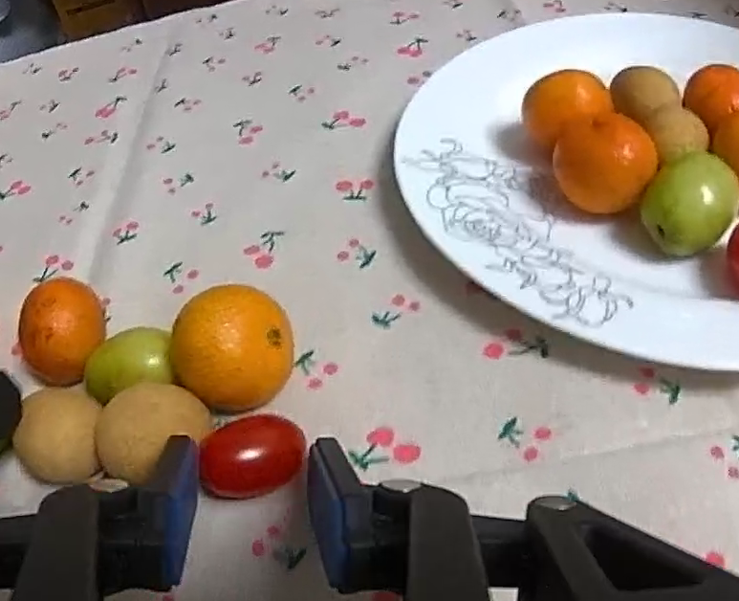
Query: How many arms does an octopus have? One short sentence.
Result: An octopus has eight arms.
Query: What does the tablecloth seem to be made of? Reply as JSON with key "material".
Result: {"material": "fabric"}
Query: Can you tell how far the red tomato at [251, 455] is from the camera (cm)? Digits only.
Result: 16.0
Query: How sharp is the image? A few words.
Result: Slightly soft, but clear enough
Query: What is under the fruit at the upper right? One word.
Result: Plate
